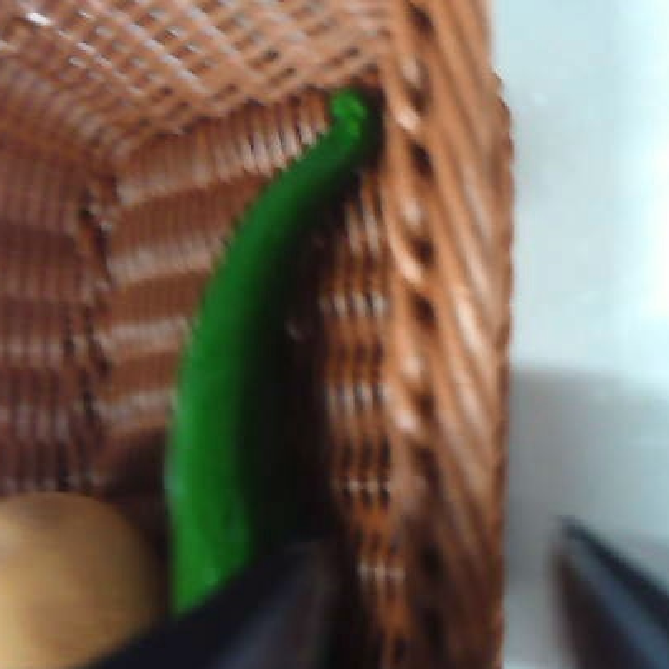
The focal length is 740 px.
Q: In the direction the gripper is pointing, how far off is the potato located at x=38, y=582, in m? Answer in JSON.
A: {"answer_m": 0.029}
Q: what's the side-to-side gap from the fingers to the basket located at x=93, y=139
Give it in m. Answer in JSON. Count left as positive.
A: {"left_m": 0.106}
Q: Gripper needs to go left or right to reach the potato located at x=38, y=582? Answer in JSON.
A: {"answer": "left"}
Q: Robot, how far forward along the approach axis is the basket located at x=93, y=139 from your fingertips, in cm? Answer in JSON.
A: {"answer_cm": 13.5}
